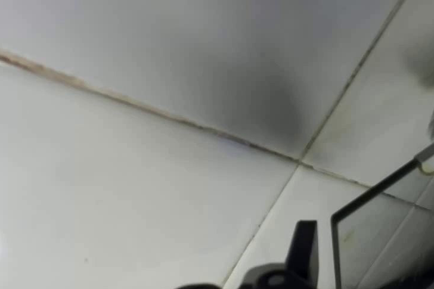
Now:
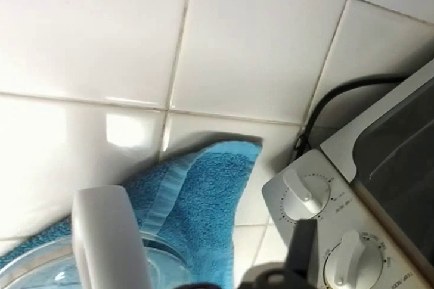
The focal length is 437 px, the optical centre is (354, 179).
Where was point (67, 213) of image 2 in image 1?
out of view
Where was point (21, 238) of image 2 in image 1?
out of view
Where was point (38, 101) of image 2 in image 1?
out of view
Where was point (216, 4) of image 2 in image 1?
[285, 234]
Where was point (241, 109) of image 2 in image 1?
out of view
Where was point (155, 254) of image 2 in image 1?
out of view
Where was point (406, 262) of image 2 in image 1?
out of view
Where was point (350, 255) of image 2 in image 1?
out of view
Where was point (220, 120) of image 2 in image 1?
out of view
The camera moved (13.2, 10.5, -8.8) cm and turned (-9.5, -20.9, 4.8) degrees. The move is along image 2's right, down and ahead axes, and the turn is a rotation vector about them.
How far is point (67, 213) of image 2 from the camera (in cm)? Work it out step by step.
Same point in image 1: out of view, so can't triangulate
Estimated depth: about 32.0 cm
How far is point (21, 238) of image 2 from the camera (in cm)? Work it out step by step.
Same point in image 1: out of view, so can't triangulate
Estimated depth: about 31.4 cm
